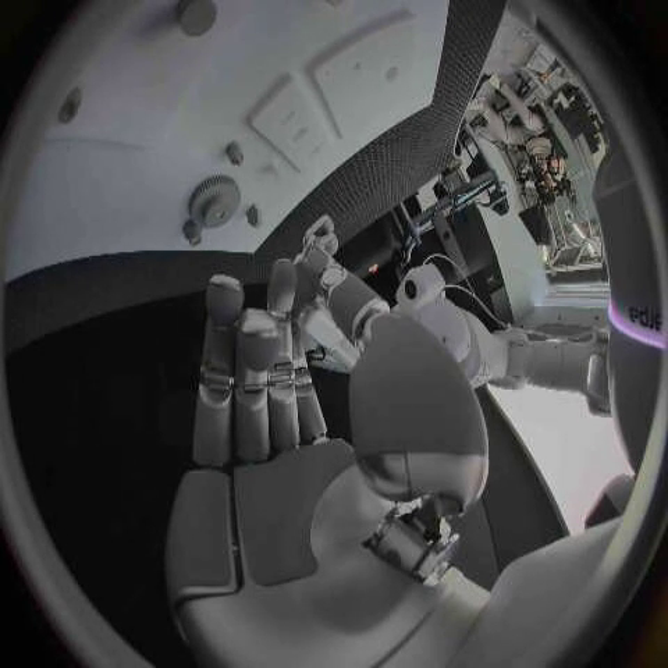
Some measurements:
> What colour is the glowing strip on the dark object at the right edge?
The glowing strip is purple.
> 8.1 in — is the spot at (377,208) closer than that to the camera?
No
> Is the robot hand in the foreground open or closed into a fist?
The hand is open, with its fingers mostly extended rather than closed into a fist.
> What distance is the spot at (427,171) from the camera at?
About 16.3 in
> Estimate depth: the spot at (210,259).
About 10.5 in
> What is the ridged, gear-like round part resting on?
It is on the pale grey panel at the upper left.
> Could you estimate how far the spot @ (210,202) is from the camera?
About 6.1 in
